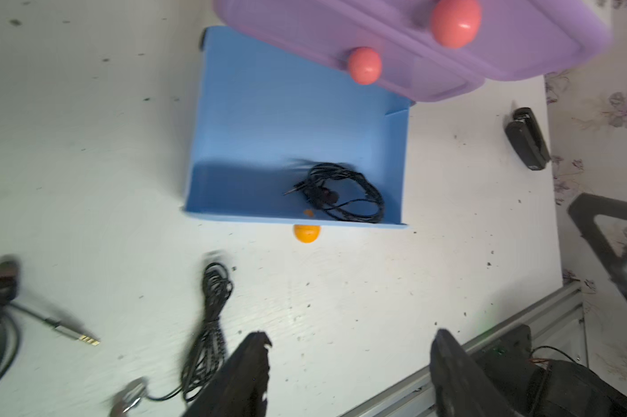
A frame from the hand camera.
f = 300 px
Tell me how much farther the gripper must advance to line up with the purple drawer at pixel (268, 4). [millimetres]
127 mm
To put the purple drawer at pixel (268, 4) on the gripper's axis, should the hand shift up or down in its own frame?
up
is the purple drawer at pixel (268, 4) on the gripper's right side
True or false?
false
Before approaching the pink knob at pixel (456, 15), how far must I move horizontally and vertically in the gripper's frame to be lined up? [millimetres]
49 mm right, then 86 mm up
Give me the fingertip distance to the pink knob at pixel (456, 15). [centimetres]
13.8 cm
